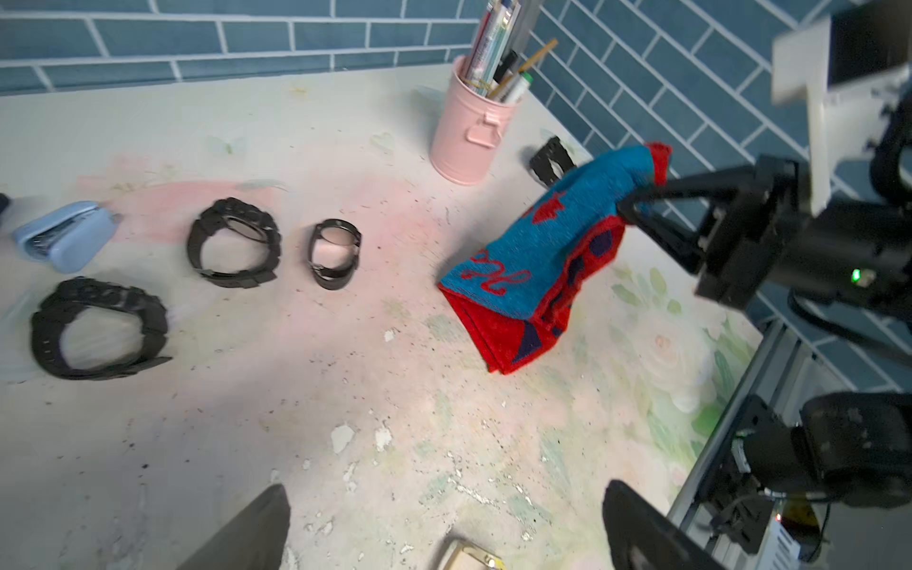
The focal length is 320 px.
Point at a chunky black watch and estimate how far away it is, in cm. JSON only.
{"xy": [80, 293], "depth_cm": 24.4}
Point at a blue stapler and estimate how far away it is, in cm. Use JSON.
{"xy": [68, 240], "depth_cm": 25.5}
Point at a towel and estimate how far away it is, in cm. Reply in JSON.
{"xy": [511, 291], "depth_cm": 33.0}
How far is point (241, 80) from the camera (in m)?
0.422
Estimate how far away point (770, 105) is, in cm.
46.6
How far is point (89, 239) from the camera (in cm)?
26.8
